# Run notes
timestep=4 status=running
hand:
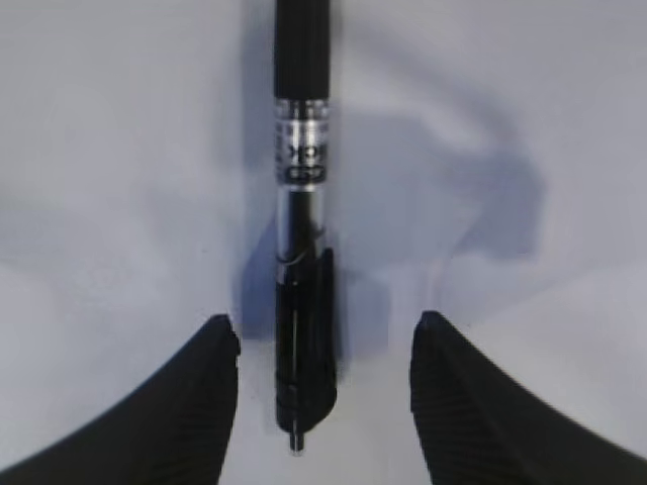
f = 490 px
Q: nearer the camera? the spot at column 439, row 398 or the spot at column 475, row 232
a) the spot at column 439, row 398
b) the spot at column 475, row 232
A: a)
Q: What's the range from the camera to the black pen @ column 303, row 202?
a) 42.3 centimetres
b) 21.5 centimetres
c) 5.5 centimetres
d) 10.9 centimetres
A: d)
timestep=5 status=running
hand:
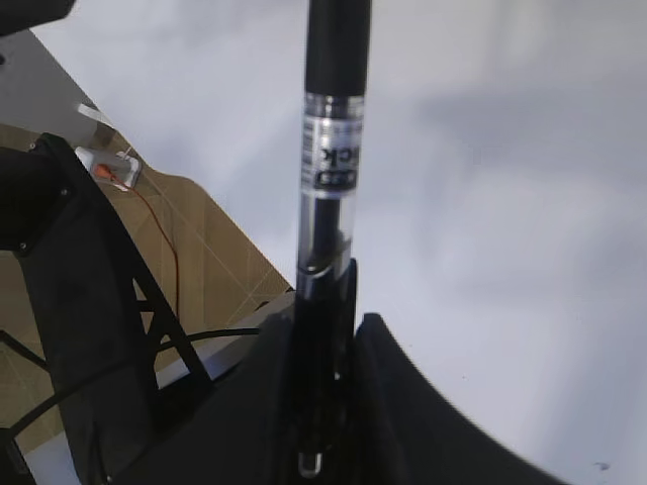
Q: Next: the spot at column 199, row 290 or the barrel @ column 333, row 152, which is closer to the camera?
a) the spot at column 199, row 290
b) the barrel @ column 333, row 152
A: b)
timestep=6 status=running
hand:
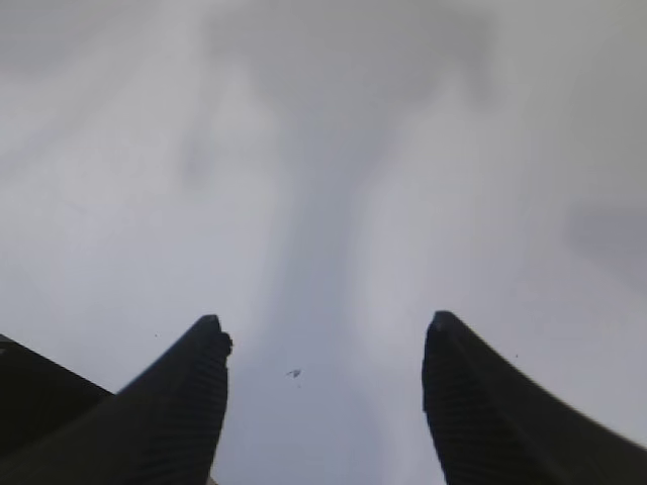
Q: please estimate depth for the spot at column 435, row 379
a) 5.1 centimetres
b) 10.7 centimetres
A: b)
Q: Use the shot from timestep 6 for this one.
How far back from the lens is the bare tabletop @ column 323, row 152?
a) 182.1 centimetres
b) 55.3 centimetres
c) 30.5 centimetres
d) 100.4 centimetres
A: c)
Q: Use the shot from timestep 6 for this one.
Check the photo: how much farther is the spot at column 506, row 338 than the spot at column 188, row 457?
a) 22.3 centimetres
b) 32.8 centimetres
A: a)
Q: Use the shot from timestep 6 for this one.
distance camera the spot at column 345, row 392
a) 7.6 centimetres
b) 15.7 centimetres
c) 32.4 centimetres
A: c)
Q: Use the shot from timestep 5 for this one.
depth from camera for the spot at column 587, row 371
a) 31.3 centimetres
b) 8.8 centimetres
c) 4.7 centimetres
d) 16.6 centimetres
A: a)
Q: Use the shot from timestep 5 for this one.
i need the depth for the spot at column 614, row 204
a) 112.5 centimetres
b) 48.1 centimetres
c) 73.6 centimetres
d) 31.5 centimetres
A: d)
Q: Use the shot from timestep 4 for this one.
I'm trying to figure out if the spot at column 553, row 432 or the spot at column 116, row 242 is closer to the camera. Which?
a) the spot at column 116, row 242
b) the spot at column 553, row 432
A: b)
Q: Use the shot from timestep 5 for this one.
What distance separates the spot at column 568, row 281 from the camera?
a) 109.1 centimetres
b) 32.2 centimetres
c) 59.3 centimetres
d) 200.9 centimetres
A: b)
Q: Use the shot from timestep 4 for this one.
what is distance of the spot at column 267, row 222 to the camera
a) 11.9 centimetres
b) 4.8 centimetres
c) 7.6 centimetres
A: a)
